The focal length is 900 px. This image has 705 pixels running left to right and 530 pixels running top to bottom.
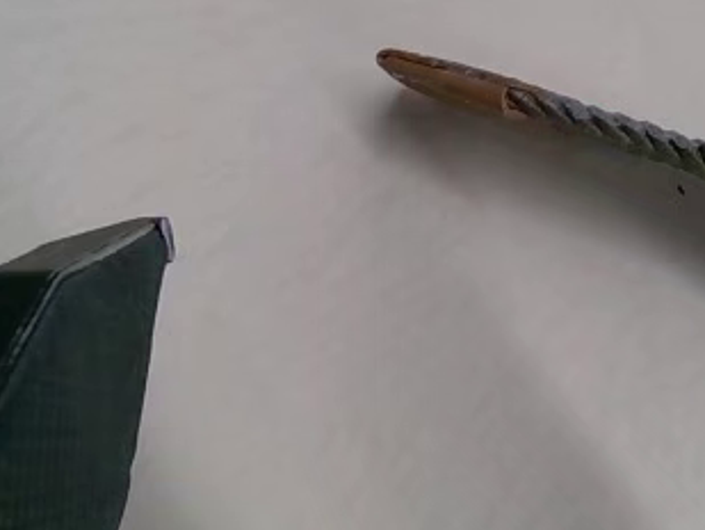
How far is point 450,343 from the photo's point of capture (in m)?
0.167

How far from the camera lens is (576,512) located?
0.487ft

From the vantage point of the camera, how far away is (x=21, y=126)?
0.645 feet

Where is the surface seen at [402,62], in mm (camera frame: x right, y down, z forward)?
(10, -41, 181)

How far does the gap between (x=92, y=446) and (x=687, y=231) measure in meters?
0.129

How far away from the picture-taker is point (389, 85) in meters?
0.200

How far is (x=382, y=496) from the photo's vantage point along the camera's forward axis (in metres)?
0.153

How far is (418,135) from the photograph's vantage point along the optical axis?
0.630 feet

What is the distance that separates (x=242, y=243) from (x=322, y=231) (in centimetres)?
1.6

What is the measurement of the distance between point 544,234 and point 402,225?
28mm

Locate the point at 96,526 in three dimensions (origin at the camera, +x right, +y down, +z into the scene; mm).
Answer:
(-23, 24, 87)

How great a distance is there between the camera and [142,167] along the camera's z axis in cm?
19.1

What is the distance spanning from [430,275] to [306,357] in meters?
0.029

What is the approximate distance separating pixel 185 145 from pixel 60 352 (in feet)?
0.404

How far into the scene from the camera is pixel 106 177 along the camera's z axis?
0.620 ft

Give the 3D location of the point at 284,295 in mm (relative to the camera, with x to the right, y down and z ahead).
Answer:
(-13, 6, 175)

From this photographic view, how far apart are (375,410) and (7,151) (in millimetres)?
96

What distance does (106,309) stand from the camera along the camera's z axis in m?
0.086
